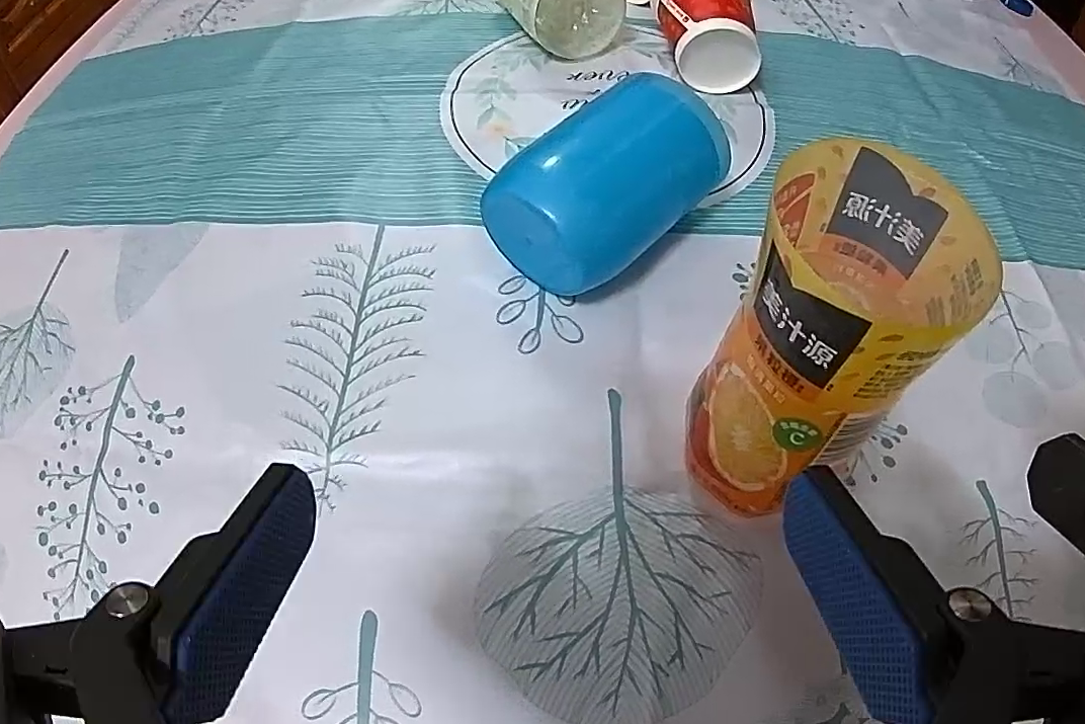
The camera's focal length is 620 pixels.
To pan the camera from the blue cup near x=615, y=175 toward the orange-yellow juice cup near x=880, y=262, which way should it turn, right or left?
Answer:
right
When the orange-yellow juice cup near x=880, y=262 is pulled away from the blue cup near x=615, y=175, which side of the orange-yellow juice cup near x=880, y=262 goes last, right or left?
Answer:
left
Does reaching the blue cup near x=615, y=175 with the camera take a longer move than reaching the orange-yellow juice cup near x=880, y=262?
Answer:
yes
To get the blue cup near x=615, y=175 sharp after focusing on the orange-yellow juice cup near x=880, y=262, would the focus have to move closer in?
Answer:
no
